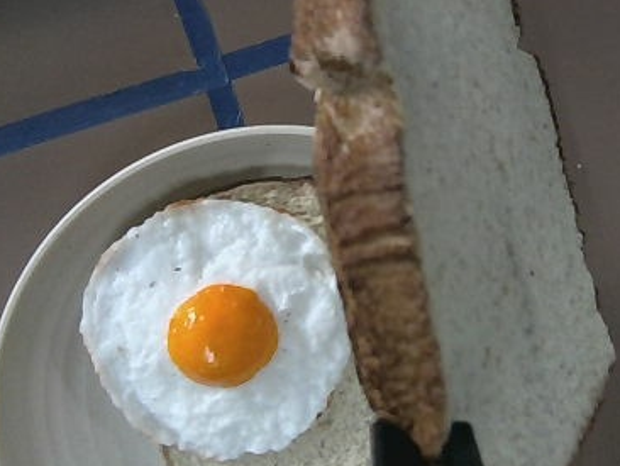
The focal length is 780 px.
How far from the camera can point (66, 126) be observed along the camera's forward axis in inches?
11.43

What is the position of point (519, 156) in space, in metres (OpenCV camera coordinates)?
(0.048, -0.018, 0.177)

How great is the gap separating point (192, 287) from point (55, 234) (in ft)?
0.159

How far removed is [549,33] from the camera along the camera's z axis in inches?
11.56

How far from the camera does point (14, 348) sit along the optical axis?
277 millimetres

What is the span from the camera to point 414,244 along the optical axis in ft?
0.472

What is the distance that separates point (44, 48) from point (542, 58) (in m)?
0.186

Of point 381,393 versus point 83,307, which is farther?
point 83,307

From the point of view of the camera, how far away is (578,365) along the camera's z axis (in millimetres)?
189

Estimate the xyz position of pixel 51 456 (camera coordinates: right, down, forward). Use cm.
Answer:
(-9.2, 8.0, 29.4)

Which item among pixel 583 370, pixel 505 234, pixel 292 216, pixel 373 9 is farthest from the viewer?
pixel 292 216

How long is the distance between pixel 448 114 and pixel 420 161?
0.015m

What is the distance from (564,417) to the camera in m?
0.180

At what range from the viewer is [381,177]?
140 mm

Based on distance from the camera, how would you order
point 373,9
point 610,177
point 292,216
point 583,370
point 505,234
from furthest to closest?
point 610,177
point 292,216
point 583,370
point 505,234
point 373,9

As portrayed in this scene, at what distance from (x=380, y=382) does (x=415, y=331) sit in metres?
0.012

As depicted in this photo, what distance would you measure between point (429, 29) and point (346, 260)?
0.050 meters

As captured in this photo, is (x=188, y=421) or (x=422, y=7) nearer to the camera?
(x=422, y=7)

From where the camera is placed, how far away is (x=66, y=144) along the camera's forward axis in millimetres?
291

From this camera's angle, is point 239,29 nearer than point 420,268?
No

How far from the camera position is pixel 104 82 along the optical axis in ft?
0.948

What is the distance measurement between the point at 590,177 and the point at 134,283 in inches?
6.95

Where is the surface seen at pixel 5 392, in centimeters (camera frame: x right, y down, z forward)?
(-10.3, 5.4, 27.9)
